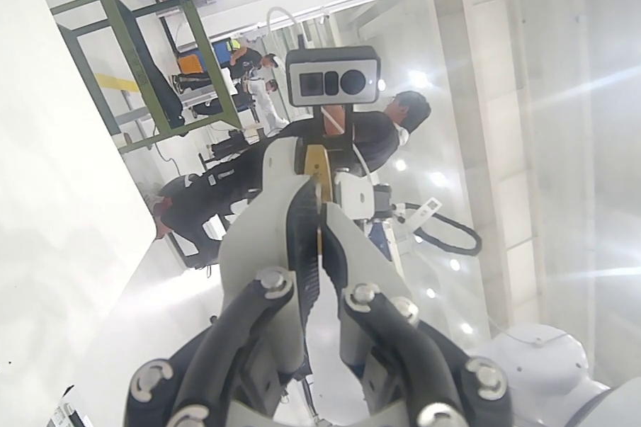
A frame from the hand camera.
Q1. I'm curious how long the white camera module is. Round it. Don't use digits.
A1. three inches

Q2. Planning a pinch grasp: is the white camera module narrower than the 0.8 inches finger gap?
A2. no

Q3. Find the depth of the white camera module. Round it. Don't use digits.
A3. ten inches

